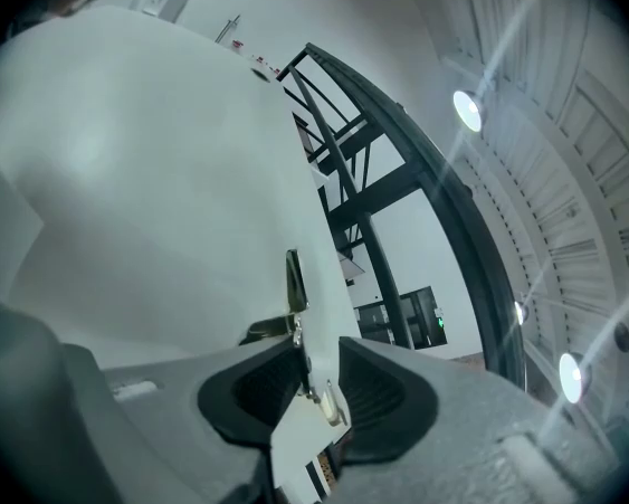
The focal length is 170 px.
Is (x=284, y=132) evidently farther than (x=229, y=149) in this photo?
Yes

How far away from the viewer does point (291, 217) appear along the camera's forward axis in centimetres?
21.2

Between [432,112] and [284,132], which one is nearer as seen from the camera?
[284,132]

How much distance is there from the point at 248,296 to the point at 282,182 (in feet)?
0.538

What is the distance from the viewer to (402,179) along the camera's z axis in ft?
1.102

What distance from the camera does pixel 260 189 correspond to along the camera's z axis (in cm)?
19.1

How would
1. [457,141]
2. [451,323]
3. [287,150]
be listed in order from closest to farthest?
[287,150], [457,141], [451,323]

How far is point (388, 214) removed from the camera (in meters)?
5.934

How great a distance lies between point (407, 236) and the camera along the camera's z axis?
544.5 cm

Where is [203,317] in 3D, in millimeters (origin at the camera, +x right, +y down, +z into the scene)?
(-78, 46, 102)

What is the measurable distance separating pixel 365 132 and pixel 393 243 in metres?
4.783

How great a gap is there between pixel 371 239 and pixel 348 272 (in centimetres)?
479.1

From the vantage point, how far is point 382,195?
1.216 feet

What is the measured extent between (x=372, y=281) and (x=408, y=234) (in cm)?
215.5

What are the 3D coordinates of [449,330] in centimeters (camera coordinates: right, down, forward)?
(426.9, 248.7, 413.1)

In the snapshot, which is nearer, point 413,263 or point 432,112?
point 432,112

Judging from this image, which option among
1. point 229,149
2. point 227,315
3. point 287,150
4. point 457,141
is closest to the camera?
point 227,315

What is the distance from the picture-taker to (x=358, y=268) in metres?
4.893

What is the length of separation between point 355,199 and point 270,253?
0.311 meters

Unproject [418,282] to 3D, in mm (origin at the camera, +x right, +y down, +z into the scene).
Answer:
(3494, 1017, 5047)

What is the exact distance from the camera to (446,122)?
2849 millimetres

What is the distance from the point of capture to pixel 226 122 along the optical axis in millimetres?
191

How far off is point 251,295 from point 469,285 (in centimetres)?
35.0
